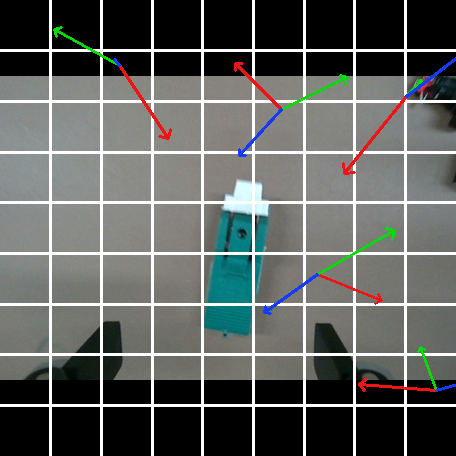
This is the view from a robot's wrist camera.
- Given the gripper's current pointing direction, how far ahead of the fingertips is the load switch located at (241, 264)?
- 5.2 inches forward.
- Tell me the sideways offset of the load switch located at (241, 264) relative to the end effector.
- About 0.5 inches to the right.
